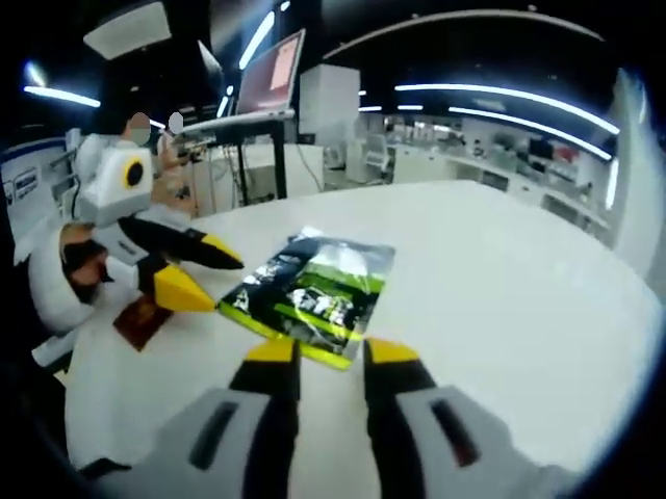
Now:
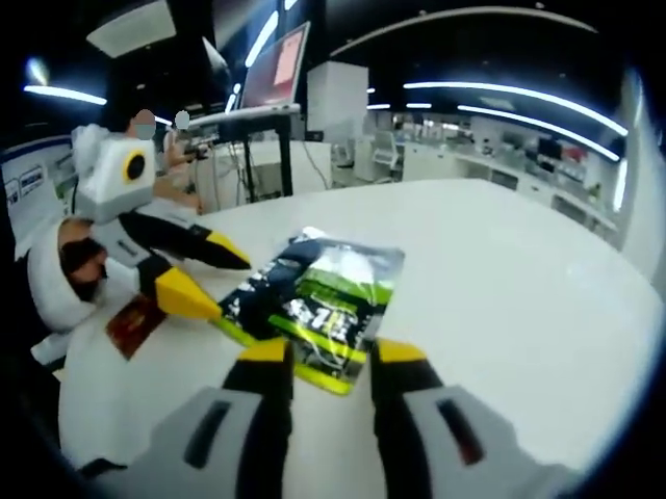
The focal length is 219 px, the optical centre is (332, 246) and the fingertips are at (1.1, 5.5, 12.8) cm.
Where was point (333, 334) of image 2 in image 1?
[332, 318]
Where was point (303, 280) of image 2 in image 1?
[303, 273]
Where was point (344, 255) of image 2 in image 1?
[340, 251]
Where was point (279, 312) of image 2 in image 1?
[283, 301]
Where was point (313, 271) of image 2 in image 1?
[312, 266]
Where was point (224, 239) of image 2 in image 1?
[218, 241]
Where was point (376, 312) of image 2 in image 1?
[370, 300]
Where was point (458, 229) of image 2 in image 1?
[447, 228]
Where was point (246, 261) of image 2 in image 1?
[239, 261]
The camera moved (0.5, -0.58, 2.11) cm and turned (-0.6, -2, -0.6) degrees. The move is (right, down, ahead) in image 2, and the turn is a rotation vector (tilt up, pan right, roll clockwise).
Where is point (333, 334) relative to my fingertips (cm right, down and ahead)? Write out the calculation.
Match in image 1: (332, 318)
Lens distortion: too large to triangulate
Depth by eye ≈ 13.8 cm
Right of the camera ≈ 0.0 cm
Down from the camera ≈ 5.9 cm
Offset = (right, down, depth) - fingertips = (0.0, 5.9, 13.8) - (1.1, 5.5, 12.8) = (-1.1, 0.4, 1.0) cm
Would closing now pinch that exact spot? maybe
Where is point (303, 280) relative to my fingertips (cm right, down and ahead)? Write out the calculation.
Match in image 1: (303, 273)
Lens distortion: small
Corrected for the turn = (303, 273) rotated by (0.6, 2, 0.6) degrees = (311, 270)
Parallax in y = 270 - 280 = -10 px
Pixels from centre = 270 - 246 = 24 px
Depth = (focal length × move down - pixels from centre × move ahead) / parallax = (219 × (-0.58) - 24 × 2.11) / (-10) = (-127.02 - 50.64) / (-10) = -177.66 / (-10) = 17.8 cm
Right of the camera = (x - centre x) × depth / focal length = (303 - 332) × 17.8 / 219 = -2.4 cm
Down from the camera = (y - centre y) × depth / focal length = (280 - 246) × 17.8 / 219 = 2.8 cm
Offset = (right, down, depth) - fingertips = (-2.4, 2.8, 17.8) - (1.1, 5.5, 12.8) = (-3.5, -2.7, 5.0) cm
Would closing now pinch that exact spot? no
